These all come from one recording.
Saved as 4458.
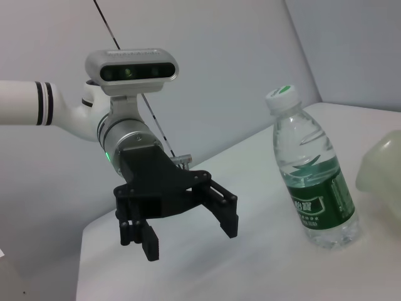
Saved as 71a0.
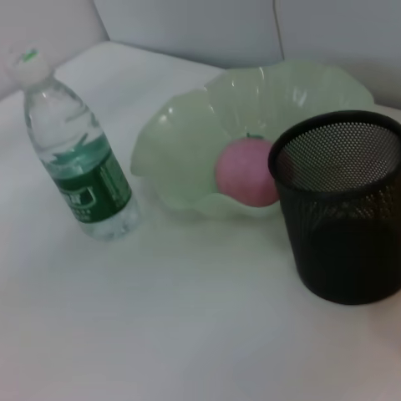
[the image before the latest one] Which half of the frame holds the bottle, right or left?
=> right
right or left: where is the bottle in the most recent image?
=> left
